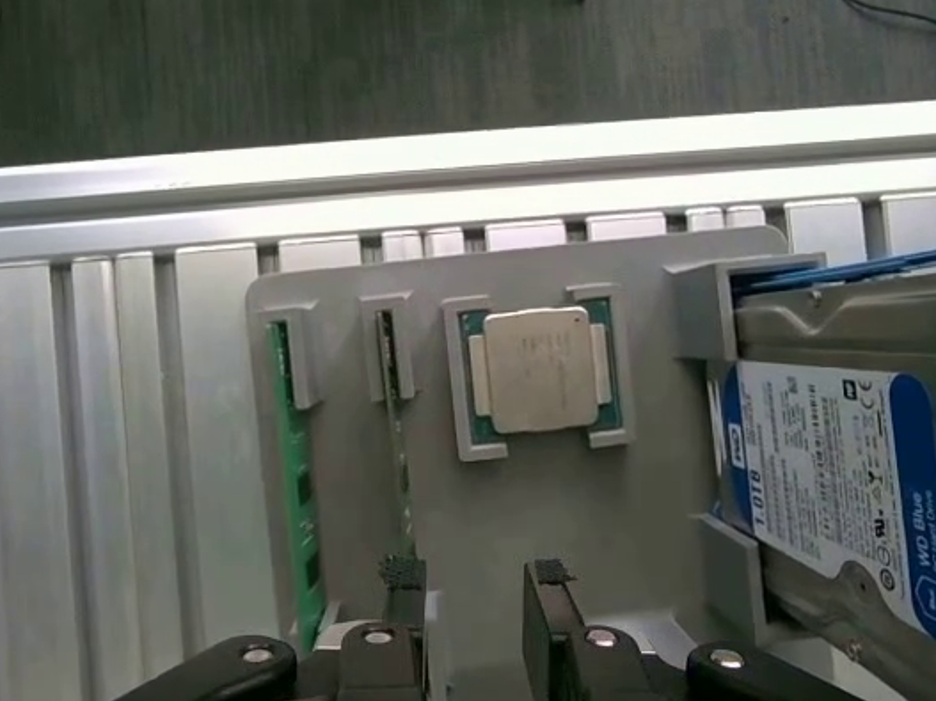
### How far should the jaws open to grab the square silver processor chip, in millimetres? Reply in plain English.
To fit around the square silver processor chip, the fingers should spread 38 mm.

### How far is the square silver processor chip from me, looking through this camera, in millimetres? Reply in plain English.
In this image, the depth of the square silver processor chip is roughly 249 mm.

